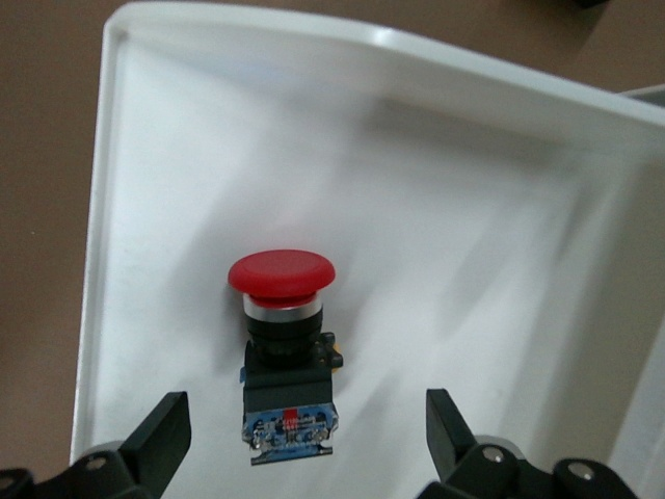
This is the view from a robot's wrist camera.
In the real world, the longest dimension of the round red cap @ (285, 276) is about 0.04 metres.
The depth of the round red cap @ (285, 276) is 0.15 metres.
